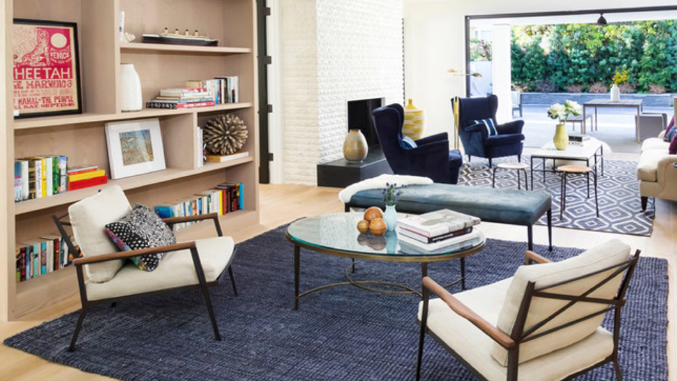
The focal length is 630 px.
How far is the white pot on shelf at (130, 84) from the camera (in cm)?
437.1
